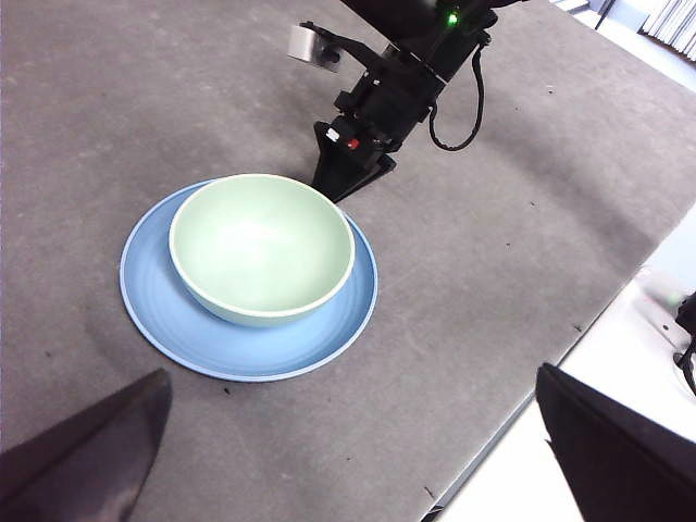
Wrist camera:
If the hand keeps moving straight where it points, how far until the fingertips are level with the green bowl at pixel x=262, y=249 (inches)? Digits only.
11.9

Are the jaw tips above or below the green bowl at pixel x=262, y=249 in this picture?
below

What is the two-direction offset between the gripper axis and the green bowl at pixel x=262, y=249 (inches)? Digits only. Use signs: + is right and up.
[-3.3, -2.8]

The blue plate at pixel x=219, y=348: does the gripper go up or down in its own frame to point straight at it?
down

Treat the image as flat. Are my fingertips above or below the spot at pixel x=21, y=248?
below

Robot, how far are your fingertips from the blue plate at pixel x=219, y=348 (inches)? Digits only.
10.6

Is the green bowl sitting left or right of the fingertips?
left

